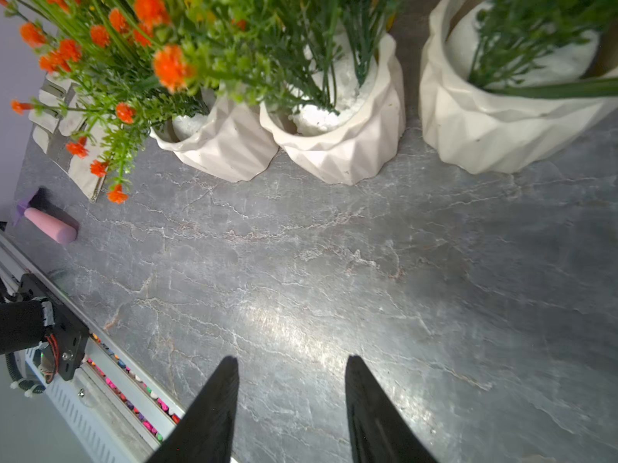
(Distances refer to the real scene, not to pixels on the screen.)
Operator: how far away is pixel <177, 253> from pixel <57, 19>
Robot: ~20.7 cm
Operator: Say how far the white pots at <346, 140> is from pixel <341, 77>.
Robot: ~3.1 cm
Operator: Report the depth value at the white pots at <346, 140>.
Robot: ~14.7 cm
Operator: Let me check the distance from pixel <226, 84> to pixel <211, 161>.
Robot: ~13.4 cm
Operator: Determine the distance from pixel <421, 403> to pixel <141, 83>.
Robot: ~25.0 cm
